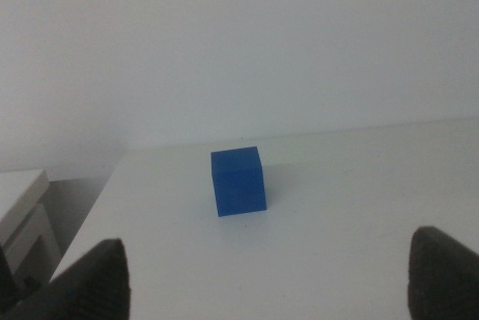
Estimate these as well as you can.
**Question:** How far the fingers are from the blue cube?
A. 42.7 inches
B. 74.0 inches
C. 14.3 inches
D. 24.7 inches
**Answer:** C

